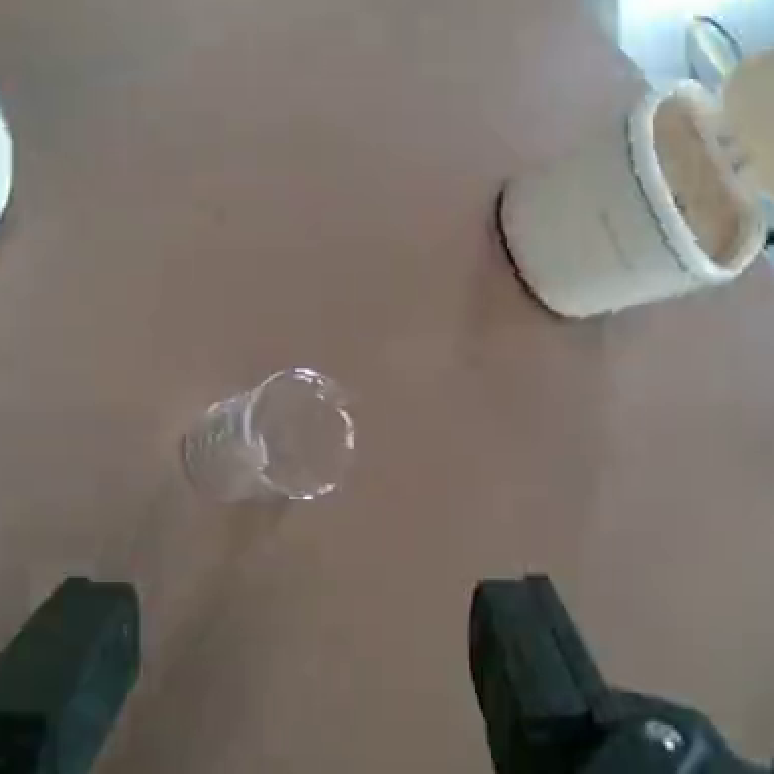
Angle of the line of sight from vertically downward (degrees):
40
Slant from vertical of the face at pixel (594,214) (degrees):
5
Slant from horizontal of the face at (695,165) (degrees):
48
